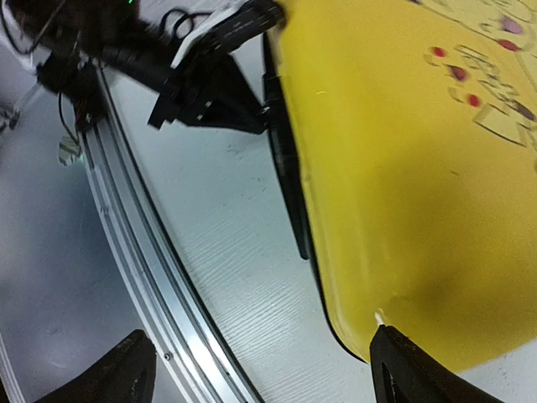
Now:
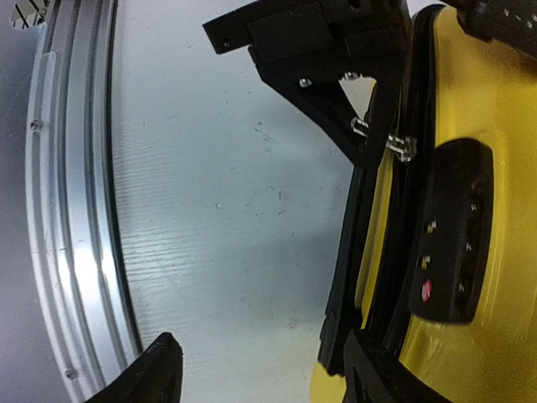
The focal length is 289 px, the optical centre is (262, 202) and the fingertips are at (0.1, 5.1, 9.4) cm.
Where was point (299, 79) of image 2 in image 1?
[197, 116]
